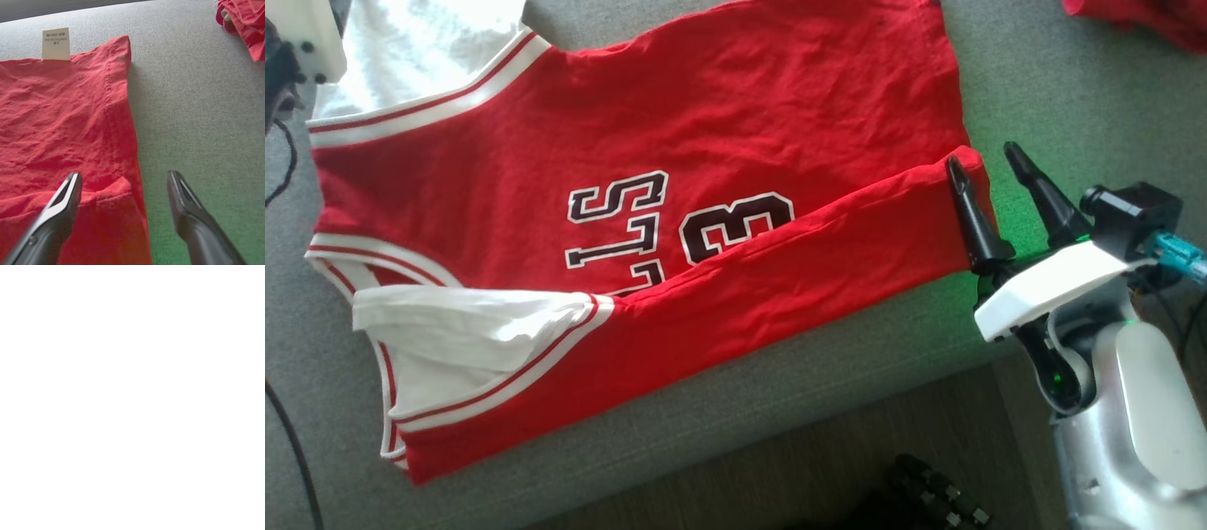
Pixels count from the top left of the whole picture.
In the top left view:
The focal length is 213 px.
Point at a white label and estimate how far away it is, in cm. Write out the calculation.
Location: (56, 43)
Opposite edges: (41, 43), (69, 43)
Size in the image = 69 - 41 = 28 px
Physical size ≈ 2.7 cm
Distance from the camera = focal length * physical size / size in the image = 213 * 2.7 / 28 = 20.5 cm
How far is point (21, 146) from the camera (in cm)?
15.3
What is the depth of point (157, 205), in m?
0.129
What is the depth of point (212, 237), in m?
0.068
